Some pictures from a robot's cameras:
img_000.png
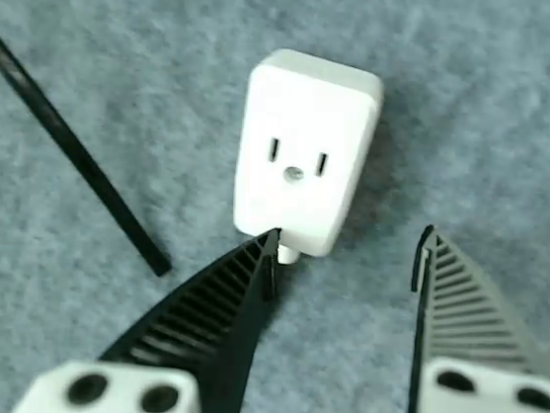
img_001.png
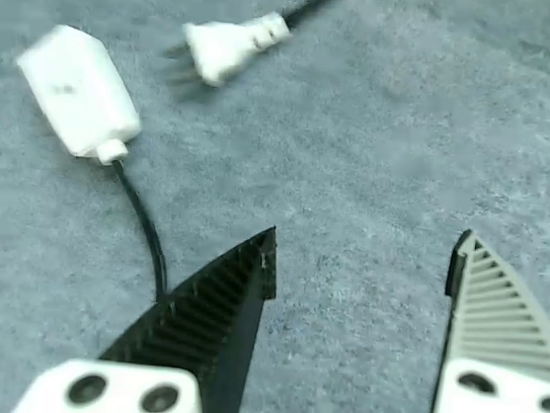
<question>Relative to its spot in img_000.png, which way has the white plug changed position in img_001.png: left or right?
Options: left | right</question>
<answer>left</answer>
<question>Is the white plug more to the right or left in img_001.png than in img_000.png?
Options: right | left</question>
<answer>left</answer>
